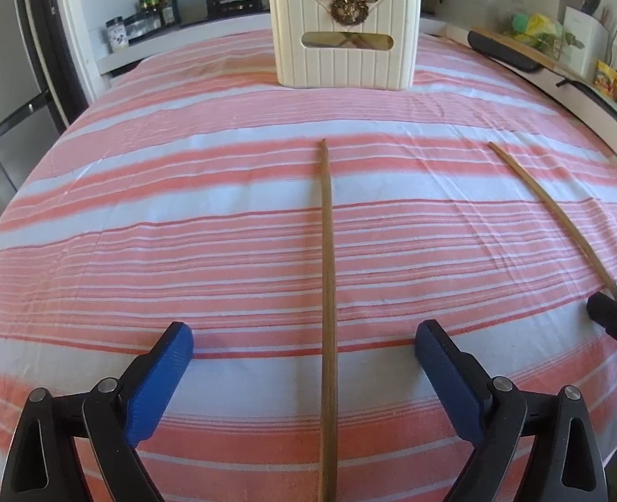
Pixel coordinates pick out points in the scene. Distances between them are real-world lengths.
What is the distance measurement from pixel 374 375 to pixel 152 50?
854mm

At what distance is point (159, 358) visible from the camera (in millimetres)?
81

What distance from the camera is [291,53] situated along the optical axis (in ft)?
0.822

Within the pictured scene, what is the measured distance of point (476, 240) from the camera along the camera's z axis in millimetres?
141

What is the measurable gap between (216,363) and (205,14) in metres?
1.363

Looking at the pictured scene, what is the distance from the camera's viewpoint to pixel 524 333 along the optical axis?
0.104m

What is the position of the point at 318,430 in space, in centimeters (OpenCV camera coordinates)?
(0.4, 6.5, 8.9)

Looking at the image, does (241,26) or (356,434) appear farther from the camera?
(241,26)

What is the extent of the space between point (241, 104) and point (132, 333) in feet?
0.776

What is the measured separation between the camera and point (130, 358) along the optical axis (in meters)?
0.104

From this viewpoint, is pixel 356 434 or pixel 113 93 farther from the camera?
pixel 113 93

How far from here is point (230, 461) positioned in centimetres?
8.0

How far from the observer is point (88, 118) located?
303 mm

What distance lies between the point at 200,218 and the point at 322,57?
223mm

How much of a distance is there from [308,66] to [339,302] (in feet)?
0.859

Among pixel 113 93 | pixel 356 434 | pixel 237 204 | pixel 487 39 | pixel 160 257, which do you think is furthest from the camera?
pixel 487 39

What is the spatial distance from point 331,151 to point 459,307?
136 millimetres

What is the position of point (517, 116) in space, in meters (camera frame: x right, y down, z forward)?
(0.265, -0.167, 0.256)

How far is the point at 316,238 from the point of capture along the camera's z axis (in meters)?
0.145

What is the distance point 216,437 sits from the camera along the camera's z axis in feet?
0.282

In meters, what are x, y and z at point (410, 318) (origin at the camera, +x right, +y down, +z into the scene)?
(0.044, 0.029, 0.115)

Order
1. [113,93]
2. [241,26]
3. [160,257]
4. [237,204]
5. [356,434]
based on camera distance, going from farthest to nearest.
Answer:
[241,26] > [113,93] > [237,204] > [160,257] > [356,434]

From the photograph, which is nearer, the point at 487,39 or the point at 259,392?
the point at 259,392
